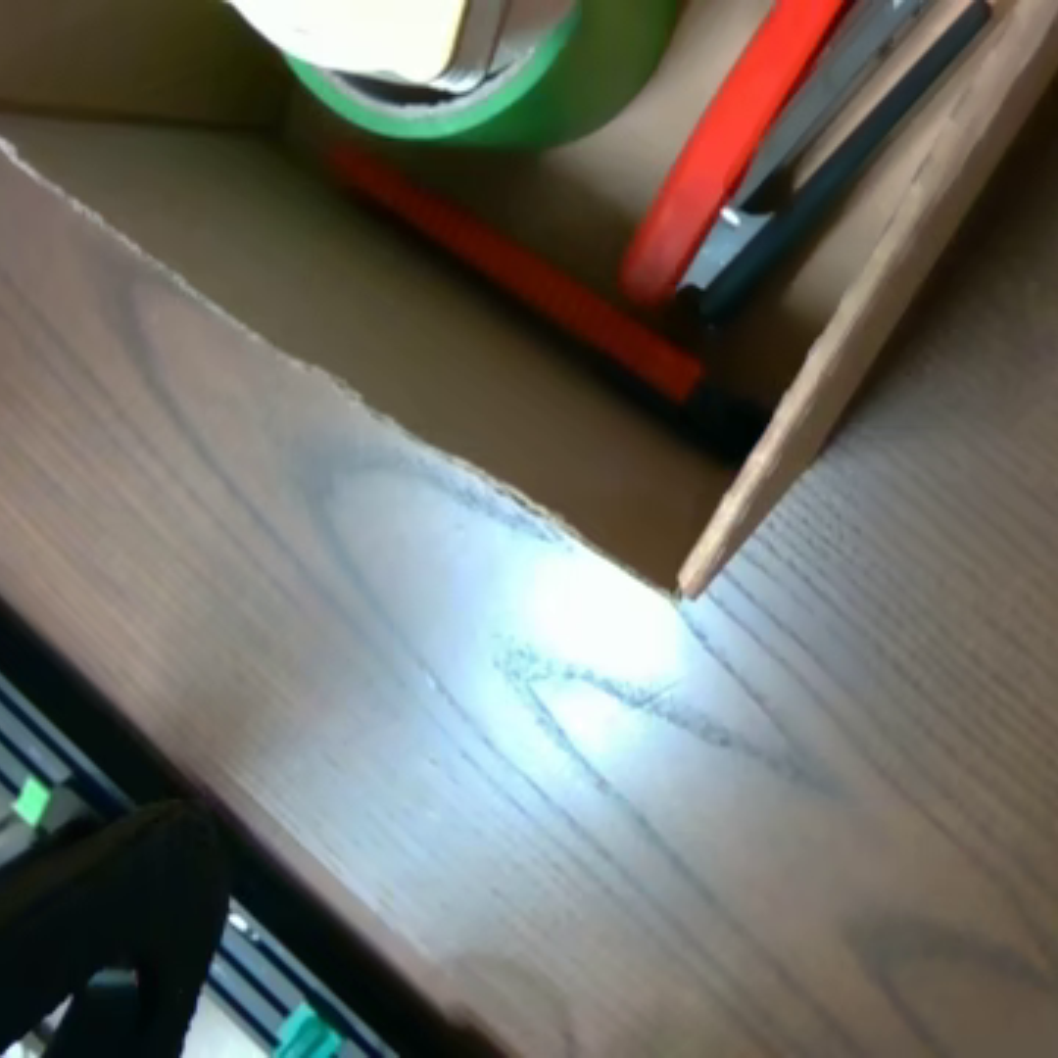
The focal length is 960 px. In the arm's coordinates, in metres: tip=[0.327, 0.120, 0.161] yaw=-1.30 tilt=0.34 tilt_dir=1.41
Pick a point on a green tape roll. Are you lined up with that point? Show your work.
Green tape roll: at (548, 101)
Spot straight below the gripper: (874, 481)
Error right in the picture ≈ -0.073 m
Error up in the picture ≈ 0.091 m
Picture right, in the arm's axes = (cos(yaw), sin(yaw)) = (cos(-1.30), sin(-1.30)) = (0.267, -0.964)
Picture up, in the arm's axes = (-sin(yaw), cos(yaw)) = (0.964, 0.267)
Move = error right × picture right + error up × picture up = -0.073 × (0.267, -0.964) + 0.091 × (0.964, 0.267) = (0.068, 0.095) m
New position = tip + move = (0.327, 0.120) + (0.068, 0.095) = (0.395, 0.215) m
Length of the move = √(0.068² + 0.095²) = 0.117 m
Lined up (within 0.02 m)? 0.117 ≥ 0.02, so no
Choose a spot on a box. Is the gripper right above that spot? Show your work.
Box: at (130, 92)
Spot straight below the gripper: (874, 481)
Error right in the picture ≈ -0.180 m
Error up in the picture ≈ 0.096 m
Picture right, in the arm's axes = (cos(yaw), sin(yaw)) = (cos(-1.30), sin(-1.30)) = (0.267, -0.964)
Picture up, in the arm's axes = (-sin(yaw), cos(yaw)) = (0.964, 0.267)
Move = error right × picture right + error up × picture up = -0.180 × (0.267, -0.964) + 0.096 × (0.964, 0.267) = (0.044, 0.199) m
New position = tip + move = (0.327, 0.120) + (0.044, 0.199) = (0.371, 0.319) m
Length of the move = √(0.044² + 0.199²) = 0.204 m
Lined up (within 0.02 m)? 0.204 ≥ 0.02, so no
